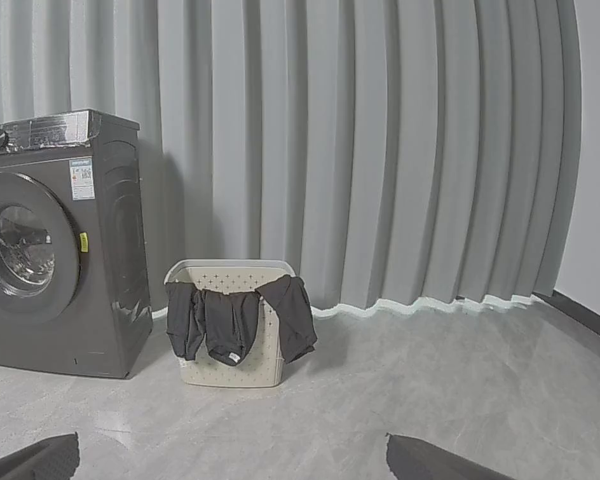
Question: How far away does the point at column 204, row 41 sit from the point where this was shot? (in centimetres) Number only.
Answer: 123.0

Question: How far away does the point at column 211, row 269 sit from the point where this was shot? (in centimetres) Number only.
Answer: 109.5

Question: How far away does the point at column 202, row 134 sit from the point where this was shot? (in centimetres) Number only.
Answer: 130.5

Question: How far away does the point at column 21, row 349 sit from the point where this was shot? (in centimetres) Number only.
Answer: 82.1

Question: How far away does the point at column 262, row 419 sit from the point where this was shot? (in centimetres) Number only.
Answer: 83.9

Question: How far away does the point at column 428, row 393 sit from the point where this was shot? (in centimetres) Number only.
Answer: 100.7

